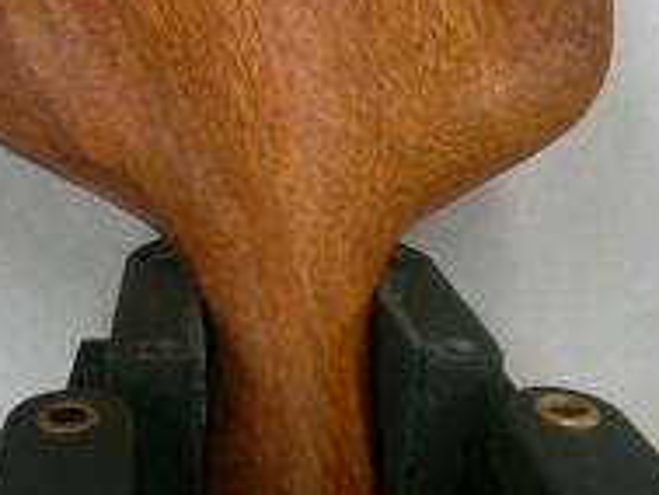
How much distance separates the camera from point column 308, row 479 (cm)? A rough figure will do. Reply in plain English.
Answer:
8 cm or so.
How much distance separates the camera from point column 280, row 200 (cm)? A rough figure will do. Reply in plain English.
Answer:
9 cm or so.
How much distance separates the camera from point column 465, row 176 (cm)? A rough figure will do. Reply in plain English.
Answer:
10 cm or so.
How much distance separates the camera from point column 127, row 92 (cm)? A rough figure will do. Reply in plain English.
Answer:
9 cm or so.
How much distance separates the camera from point column 176, row 200 (cm)? A rough figure will do. Reply in plain English.
Answer:
9 cm or so.
How much distance separates the camera from point column 207, row 427 (cm)? A rough figure will do. Reply in plain English.
Answer:
9 cm or so.
So how far away from us is point column 528, row 489 in this picture (cm)? A rough figure will do. Reply in plain English.
Answer:
Approximately 7 cm.
How much is the distance from point column 127, row 92 to point column 308, row 479 (cm)? A rough figure will do. Reply in plain English.
Answer:
It's about 5 cm.
